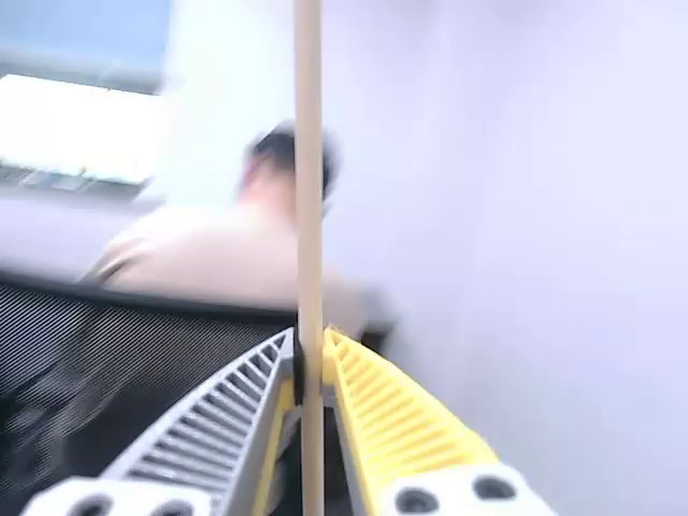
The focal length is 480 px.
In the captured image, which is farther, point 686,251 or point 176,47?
point 176,47

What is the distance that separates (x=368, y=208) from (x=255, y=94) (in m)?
0.546

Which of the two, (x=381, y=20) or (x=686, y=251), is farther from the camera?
(x=381, y=20)

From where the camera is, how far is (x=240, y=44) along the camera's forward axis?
1.636 meters

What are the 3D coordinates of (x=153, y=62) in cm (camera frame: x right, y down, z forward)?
(-71.2, -72.3, 182.3)

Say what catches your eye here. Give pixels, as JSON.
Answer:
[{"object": "chopstick", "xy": [309, 192]}]

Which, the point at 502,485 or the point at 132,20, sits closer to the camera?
the point at 502,485

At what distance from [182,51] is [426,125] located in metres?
0.912

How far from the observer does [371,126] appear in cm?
154.7

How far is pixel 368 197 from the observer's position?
61.53 inches

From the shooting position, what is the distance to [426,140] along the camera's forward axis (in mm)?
1471

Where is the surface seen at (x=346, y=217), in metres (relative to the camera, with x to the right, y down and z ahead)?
(0.010, -0.127, 1.587)

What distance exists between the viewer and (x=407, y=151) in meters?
1.508

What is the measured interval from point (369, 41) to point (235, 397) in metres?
1.593

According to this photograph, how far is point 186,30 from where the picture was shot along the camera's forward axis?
170.1 cm

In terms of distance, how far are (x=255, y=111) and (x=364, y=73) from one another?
39.0 centimetres

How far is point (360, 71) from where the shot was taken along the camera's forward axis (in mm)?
1544

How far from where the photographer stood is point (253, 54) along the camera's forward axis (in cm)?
162.4
